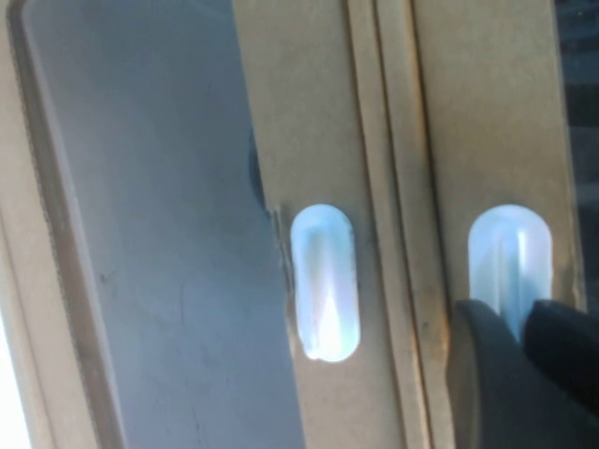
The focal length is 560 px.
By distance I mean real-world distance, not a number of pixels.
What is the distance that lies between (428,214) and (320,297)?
0.106 ft

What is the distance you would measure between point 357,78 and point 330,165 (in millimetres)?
21

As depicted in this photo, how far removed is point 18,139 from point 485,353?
164mm

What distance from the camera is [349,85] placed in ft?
0.436

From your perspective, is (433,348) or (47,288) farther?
(47,288)

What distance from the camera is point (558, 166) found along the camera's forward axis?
0.389ft

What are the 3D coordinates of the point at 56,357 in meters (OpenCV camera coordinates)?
(-0.080, 0.043, 0.194)

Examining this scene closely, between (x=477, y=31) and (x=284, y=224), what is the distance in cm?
6.2

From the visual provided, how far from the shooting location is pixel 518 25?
4.60 inches

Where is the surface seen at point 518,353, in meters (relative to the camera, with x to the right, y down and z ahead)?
(0.031, 0.017, 0.077)

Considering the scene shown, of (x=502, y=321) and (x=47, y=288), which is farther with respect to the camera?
(x=47, y=288)

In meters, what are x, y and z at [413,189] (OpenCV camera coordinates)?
(0.028, -0.010, 0.129)

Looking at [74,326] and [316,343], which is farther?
[74,326]

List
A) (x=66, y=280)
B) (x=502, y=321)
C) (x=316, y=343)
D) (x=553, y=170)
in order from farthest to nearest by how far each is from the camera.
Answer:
1. (x=66, y=280)
2. (x=316, y=343)
3. (x=553, y=170)
4. (x=502, y=321)

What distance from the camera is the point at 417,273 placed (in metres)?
0.132

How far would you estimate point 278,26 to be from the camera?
137mm

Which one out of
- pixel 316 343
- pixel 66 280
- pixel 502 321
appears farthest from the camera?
pixel 66 280

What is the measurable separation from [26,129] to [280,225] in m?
0.097

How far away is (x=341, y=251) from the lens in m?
0.137

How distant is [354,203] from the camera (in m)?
0.137

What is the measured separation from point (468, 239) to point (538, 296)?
1.9 cm

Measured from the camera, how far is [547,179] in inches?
4.70

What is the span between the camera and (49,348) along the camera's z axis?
194 mm
